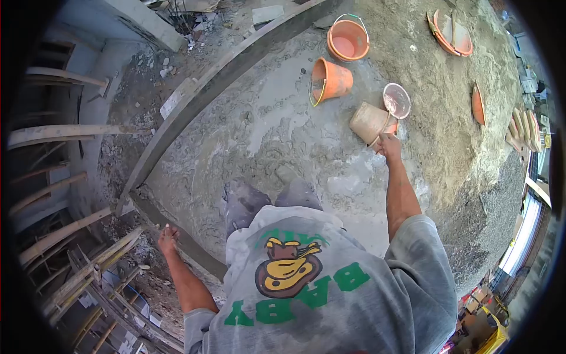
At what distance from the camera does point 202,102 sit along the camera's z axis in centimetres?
94.3

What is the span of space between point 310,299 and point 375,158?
1176 millimetres

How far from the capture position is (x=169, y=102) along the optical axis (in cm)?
90.0

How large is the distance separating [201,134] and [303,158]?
68.4 centimetres

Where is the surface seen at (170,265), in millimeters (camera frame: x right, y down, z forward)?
(-306, 237, 371)

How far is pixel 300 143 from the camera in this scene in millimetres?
1160

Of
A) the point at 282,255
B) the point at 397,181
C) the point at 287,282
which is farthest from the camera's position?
the point at 397,181

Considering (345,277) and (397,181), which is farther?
(397,181)

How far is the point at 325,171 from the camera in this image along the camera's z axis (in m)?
1.191

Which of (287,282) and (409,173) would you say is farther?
(409,173)

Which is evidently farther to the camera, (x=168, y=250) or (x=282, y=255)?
(x=168, y=250)

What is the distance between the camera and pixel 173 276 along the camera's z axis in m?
0.353

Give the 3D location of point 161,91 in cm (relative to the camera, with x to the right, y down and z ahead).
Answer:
(-95.0, -65.1, 104.2)

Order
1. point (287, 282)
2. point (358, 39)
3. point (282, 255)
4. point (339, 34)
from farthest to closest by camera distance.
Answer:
1. point (339, 34)
2. point (358, 39)
3. point (282, 255)
4. point (287, 282)

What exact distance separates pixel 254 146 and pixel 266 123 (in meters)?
0.165

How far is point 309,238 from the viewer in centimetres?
36.5

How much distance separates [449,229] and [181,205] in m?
2.433

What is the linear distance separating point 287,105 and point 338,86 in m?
0.349

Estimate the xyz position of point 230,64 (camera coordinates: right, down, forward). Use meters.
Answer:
(-0.290, -0.592, 0.804)

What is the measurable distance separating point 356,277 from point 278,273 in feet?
0.406

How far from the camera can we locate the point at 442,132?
39.65 inches

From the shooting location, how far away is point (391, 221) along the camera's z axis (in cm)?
34.7

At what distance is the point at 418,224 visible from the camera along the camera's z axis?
0.810 ft
